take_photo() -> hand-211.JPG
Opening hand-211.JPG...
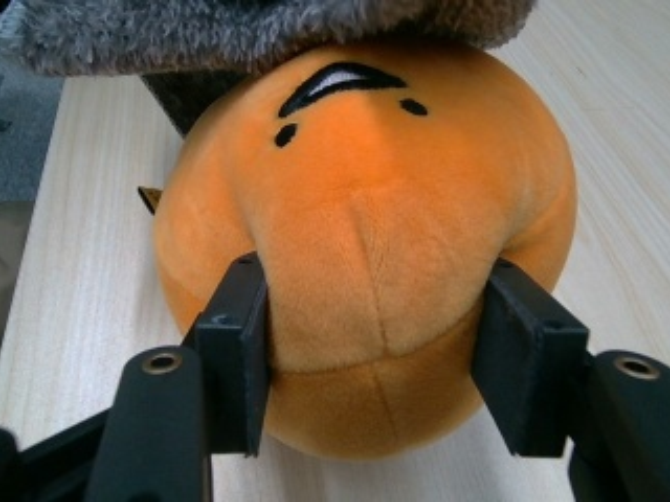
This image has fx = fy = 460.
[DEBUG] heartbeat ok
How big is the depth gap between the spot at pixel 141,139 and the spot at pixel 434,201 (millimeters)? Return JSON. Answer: {"estimate_mm": 153}
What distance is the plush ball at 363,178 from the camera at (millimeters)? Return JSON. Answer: {"estimate_mm": 77}
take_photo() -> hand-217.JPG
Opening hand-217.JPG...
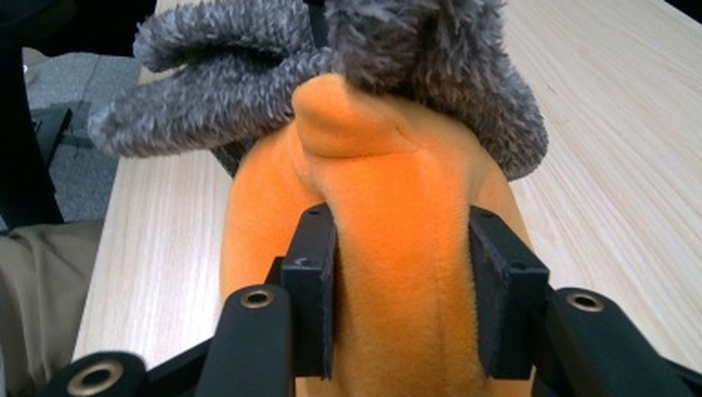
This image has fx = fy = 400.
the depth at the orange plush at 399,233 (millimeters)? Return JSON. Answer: {"estimate_mm": 82}
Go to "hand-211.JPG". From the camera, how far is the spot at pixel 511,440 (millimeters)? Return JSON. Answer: {"estimate_mm": 75}
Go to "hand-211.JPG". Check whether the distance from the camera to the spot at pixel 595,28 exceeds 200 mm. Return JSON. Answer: {"estimate": true}
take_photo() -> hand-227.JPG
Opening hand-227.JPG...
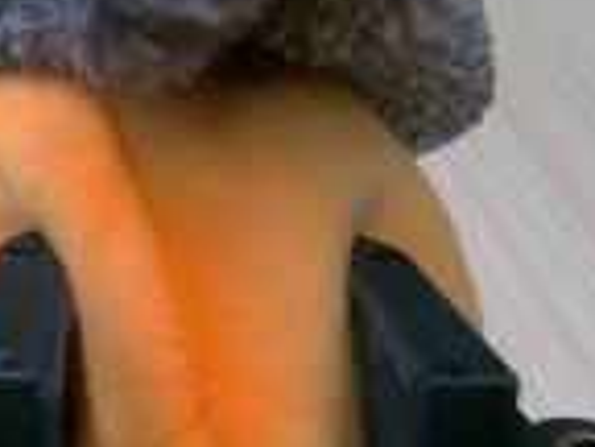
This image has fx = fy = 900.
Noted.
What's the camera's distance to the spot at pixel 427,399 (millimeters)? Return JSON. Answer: {"estimate_mm": 74}
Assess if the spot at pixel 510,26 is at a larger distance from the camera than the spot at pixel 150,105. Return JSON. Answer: {"estimate": true}
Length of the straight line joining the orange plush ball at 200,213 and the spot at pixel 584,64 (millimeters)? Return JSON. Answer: {"estimate_mm": 301}
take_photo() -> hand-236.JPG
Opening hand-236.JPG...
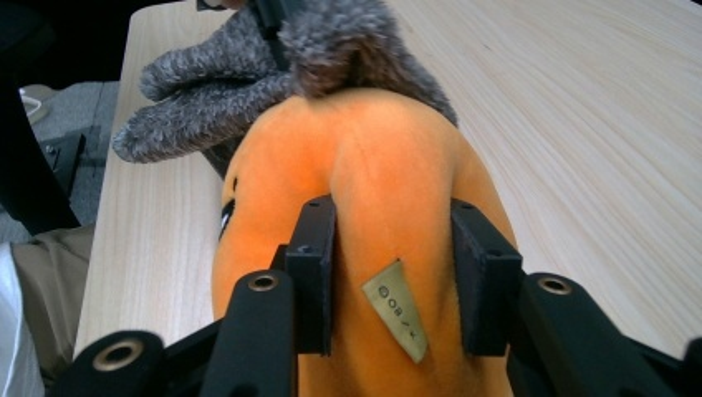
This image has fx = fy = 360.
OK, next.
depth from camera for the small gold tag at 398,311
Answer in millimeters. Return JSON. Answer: {"estimate_mm": 81}
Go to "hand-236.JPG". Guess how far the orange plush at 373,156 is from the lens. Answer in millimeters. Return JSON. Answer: {"estimate_mm": 88}
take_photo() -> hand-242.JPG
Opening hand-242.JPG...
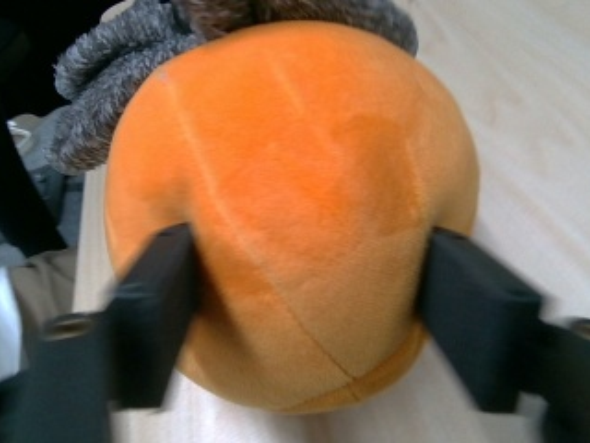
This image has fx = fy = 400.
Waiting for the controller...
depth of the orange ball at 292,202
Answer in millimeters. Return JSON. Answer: {"estimate_mm": 83}
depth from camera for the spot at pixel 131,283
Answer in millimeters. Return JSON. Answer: {"estimate_mm": 68}
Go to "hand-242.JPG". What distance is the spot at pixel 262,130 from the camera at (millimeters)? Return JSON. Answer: {"estimate_mm": 85}
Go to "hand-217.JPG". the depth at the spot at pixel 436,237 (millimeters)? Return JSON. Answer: {"estimate_mm": 83}
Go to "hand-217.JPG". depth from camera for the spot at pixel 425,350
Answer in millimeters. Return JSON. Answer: {"estimate_mm": 81}
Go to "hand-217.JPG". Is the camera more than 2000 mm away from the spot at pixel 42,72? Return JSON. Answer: {"estimate": false}
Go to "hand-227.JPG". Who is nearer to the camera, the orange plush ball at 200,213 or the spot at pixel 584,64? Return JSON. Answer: {"estimate": "orange plush ball at 200,213"}
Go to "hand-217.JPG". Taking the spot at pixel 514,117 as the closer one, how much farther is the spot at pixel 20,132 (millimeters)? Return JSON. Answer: {"estimate_mm": 277}
